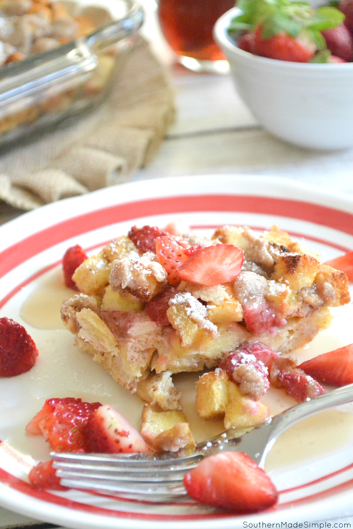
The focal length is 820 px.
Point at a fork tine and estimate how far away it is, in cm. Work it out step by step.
Location: (127, 459)
Opposite edges: (51, 458), (201, 458)
Span in the image = 201 − 51 = 150 px
Physical span ≈ 5.0 cm
Depth = focal length × physical span ÷ span in the image = 820 × 5.0 ÷ 150 = 27.3 cm
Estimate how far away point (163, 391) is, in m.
0.306
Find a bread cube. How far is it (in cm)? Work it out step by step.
Location: (227, 402)
Opposite edges: (197, 384), (262, 422)
Span in the image = √((262 − 197)² + (422 − 384)²) = 75 px
Physical span ≈ 2.7 cm
Depth = focal length × physical span ÷ span in the image = 820 × 2.7 ÷ 75 = 29.5 cm
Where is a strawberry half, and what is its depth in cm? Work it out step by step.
Location: (231, 483)
Opposite edges: (185, 474), (278, 493)
Span in the image = √((278 − 185)² + (493 − 474)²) = 95 px
Physical span ≈ 3.0 cm
Depth = focal length × physical span ÷ span in the image = 820 × 3.0 ÷ 95 = 25.9 cm
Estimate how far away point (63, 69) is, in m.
0.436
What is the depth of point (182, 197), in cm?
42.3
